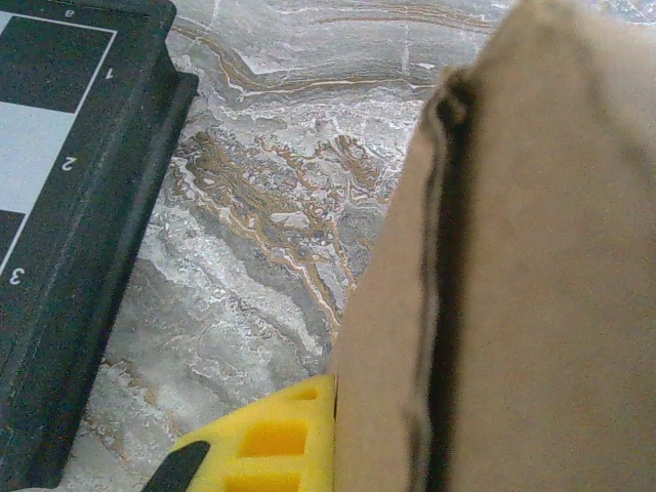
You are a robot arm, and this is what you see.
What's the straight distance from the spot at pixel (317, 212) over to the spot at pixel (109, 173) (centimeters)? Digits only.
8.2
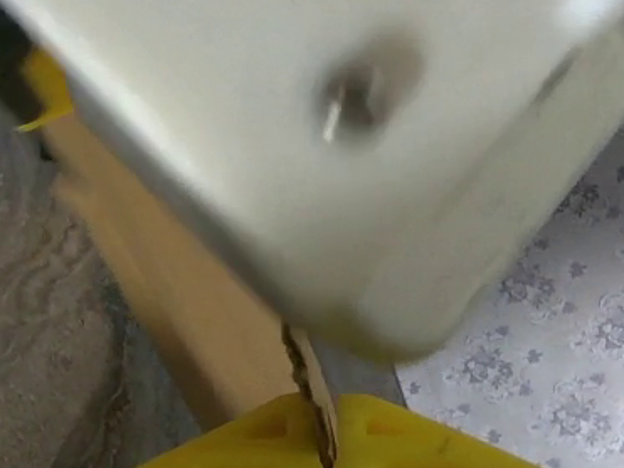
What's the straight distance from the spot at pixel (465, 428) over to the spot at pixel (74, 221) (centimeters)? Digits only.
39.4
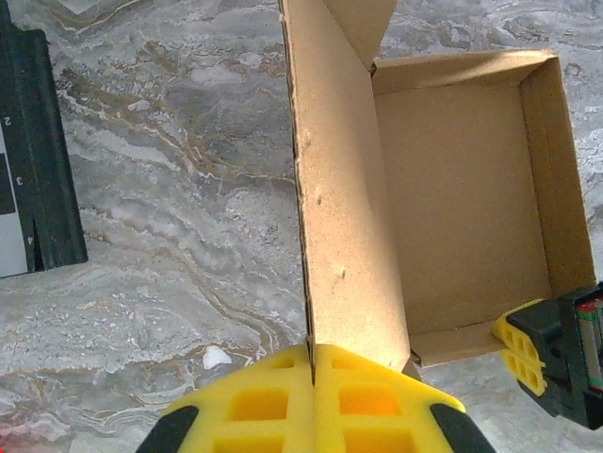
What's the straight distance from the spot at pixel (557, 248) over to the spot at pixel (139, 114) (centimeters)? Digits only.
33.7
